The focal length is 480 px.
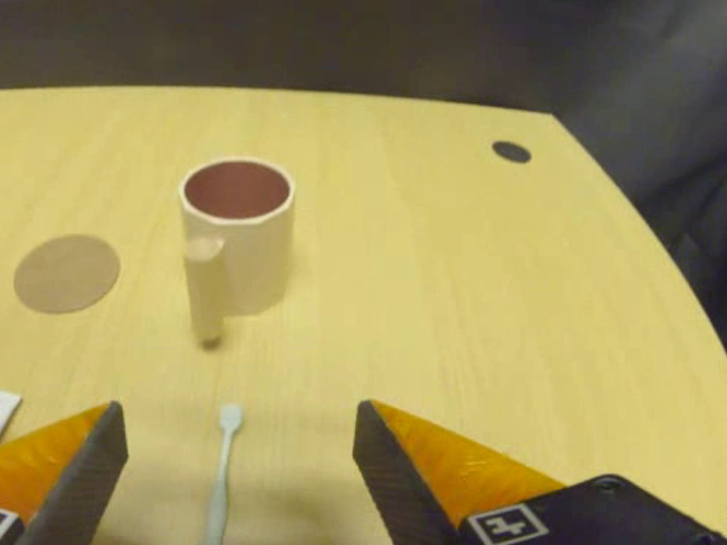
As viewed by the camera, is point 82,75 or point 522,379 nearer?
point 522,379

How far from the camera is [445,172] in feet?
1.653

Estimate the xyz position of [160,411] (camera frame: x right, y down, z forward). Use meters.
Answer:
(-0.119, 0.100, 0.266)

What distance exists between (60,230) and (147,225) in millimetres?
83

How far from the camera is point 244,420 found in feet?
0.902

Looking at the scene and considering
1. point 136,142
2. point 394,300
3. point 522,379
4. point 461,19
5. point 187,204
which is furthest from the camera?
point 461,19

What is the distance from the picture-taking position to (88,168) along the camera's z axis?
1.439 ft

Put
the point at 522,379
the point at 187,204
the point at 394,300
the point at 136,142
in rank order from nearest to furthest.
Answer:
the point at 187,204 → the point at 522,379 → the point at 394,300 → the point at 136,142

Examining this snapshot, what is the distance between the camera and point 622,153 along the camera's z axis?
0.713 meters

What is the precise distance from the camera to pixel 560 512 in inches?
3.23

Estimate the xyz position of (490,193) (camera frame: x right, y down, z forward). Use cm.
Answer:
(13.6, -9.1, 48.5)

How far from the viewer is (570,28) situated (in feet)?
1.796

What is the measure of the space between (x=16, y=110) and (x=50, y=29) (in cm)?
14.9

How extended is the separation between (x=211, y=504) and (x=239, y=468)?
31mm

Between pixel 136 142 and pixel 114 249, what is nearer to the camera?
pixel 114 249

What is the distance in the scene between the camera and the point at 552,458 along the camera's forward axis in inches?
11.08

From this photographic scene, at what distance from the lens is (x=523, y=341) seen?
1.148ft

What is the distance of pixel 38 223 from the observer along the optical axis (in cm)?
36.7

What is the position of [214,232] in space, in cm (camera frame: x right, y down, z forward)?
(-8.5, -2.7, 26.8)

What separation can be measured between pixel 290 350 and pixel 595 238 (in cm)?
33.7

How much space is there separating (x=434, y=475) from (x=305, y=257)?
0.291 metres

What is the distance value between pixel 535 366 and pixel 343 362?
144mm

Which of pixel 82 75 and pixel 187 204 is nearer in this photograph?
pixel 187 204
